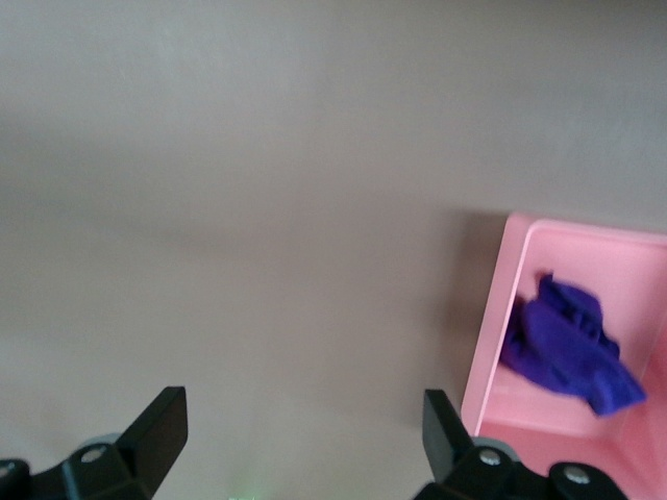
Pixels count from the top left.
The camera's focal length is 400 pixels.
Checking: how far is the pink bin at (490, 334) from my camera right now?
49.2 cm
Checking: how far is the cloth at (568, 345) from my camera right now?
47.7 cm
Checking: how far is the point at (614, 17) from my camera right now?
43.1 cm
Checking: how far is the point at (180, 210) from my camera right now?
54.3 cm
